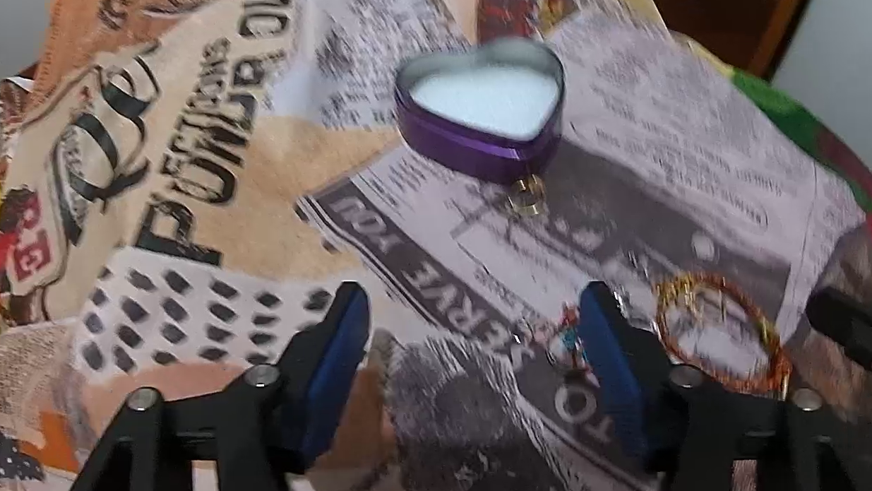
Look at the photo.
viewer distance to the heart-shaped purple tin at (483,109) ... 24 cm
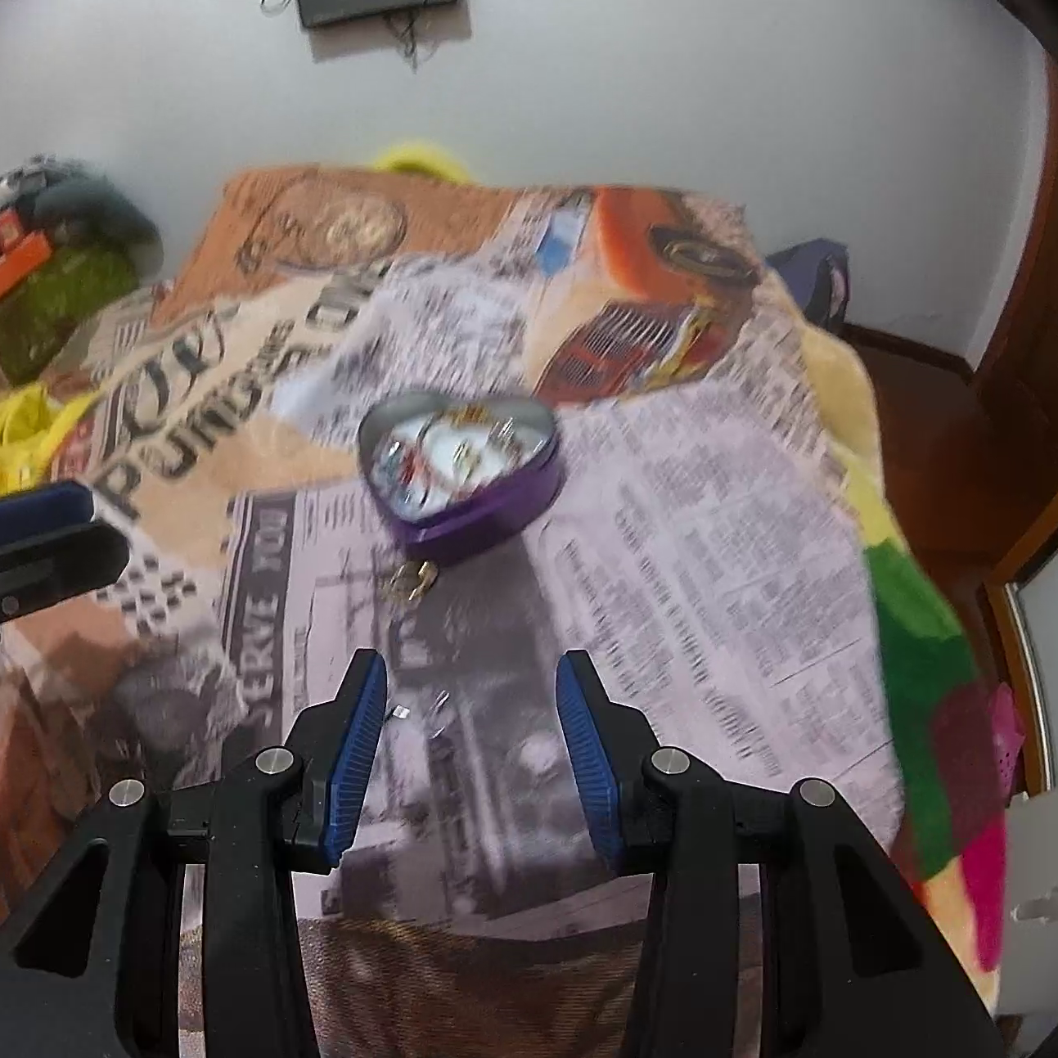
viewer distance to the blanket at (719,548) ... 21 cm
